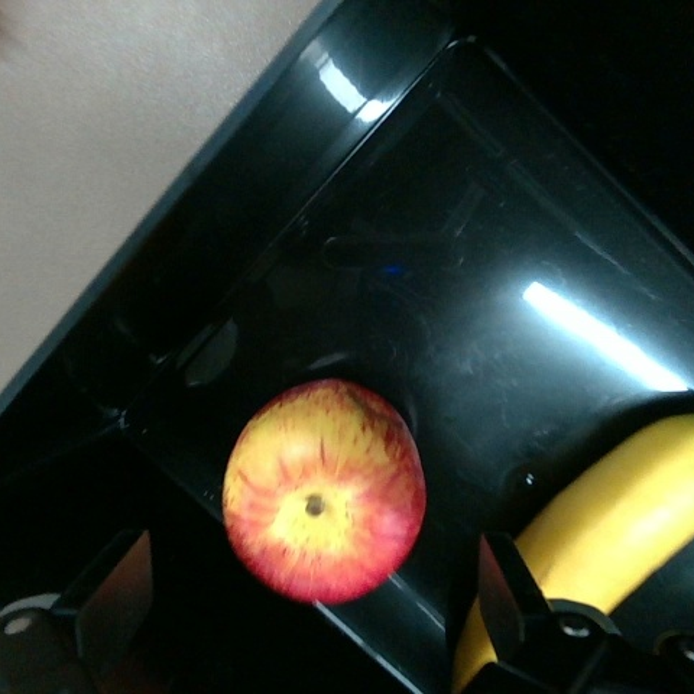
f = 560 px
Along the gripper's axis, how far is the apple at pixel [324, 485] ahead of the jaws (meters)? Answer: 0.011 meters
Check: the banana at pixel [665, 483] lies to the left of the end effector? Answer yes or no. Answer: no
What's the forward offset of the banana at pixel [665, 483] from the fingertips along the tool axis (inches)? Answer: 1.4 inches
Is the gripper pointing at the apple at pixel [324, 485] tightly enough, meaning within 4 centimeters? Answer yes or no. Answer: yes
